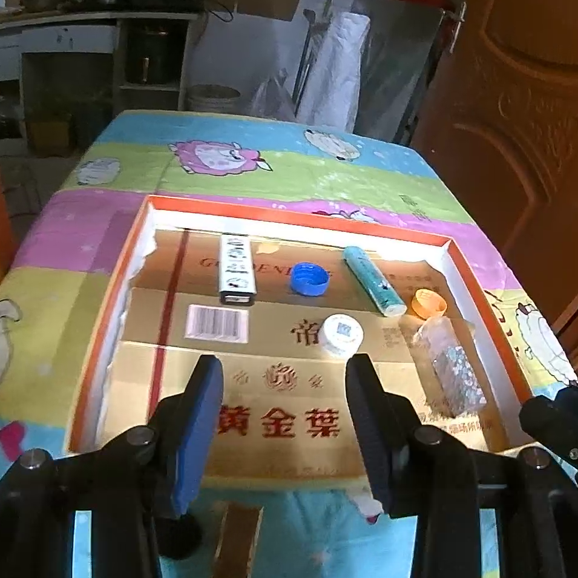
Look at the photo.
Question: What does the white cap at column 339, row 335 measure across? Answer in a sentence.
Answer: A grasp on the white cap at column 339, row 335 requires a jaw opening of about 0.030 m.

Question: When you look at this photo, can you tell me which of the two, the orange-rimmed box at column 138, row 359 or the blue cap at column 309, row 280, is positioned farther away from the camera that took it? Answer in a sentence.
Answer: Of the orange-rimmed box at column 138, row 359 and the blue cap at column 309, row 280, the one farther from the camera is the blue cap.

